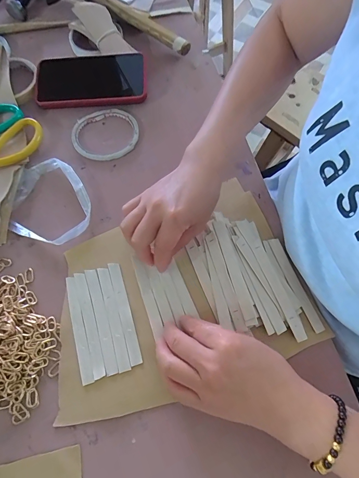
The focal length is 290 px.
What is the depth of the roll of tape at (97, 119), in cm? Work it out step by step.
Opposite edges: (71, 134), (139, 134)
Actual size ~ 9.8 cm
Apparent size = 139 - 71 = 68 px
Depth = focal length * actual size / apparent size = 290 * 9.8 / 68 = 41.8 cm
